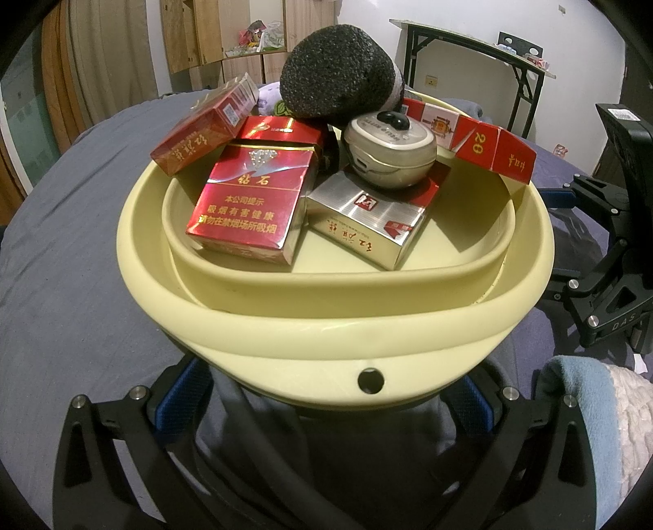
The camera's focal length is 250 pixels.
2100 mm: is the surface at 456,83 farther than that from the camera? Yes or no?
No.

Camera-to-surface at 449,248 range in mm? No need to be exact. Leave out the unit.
126

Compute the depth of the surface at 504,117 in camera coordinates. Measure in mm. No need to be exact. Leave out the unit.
1223

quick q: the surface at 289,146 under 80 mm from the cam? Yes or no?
No.

